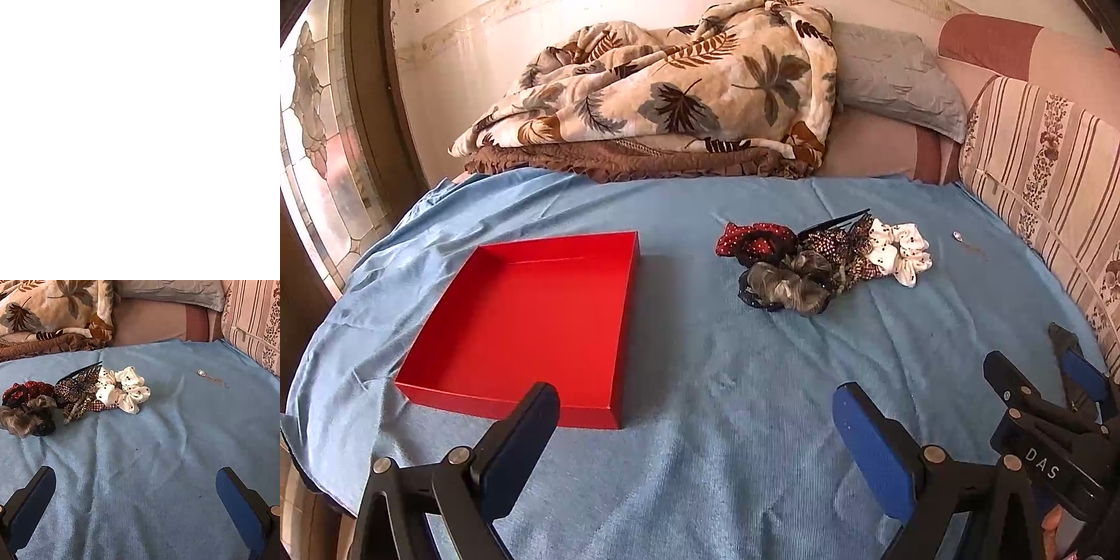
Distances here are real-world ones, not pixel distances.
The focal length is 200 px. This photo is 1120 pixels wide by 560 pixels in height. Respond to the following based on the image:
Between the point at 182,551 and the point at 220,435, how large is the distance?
0.606 feet

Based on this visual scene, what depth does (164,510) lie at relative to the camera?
0.200m

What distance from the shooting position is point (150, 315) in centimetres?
58.2

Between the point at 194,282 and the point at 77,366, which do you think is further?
the point at 194,282

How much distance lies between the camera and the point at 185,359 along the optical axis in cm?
50.0

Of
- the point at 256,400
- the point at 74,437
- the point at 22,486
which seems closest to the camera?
the point at 22,486

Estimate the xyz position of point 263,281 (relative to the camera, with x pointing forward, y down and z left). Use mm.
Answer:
(370, -382, -351)

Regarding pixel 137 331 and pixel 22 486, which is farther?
pixel 137 331

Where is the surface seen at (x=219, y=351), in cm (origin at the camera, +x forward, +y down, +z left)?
(56.4, -21.3, -25.4)

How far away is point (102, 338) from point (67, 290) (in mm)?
192

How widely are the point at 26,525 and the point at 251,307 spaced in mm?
651

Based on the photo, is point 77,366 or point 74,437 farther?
point 77,366

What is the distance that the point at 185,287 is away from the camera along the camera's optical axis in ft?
1.686

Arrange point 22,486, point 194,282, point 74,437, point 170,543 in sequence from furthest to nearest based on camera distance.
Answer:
point 194,282 → point 74,437 → point 22,486 → point 170,543

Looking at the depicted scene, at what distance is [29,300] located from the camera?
435 millimetres

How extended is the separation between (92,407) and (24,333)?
1.306 ft

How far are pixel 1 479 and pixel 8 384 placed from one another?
29.1 cm

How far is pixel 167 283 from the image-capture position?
0.502 metres

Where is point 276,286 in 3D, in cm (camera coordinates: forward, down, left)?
(33.0, -33.8, -35.9)

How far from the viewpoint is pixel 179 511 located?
198mm

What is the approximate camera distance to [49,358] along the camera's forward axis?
0.510m

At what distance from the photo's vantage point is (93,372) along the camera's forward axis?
329mm

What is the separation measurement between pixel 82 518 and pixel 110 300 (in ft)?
1.740
